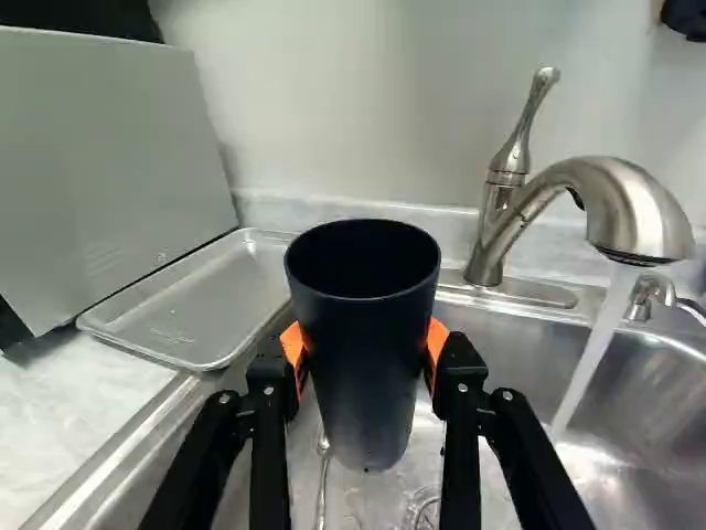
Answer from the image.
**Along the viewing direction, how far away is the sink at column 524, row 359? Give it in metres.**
I'd estimate 0.383 m.

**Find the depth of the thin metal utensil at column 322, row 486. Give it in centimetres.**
About 37.2 cm.

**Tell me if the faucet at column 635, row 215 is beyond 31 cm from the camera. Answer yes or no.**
No.

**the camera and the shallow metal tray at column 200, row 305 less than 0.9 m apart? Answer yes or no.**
Yes.

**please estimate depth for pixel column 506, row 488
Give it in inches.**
The depth is 14.2 in.

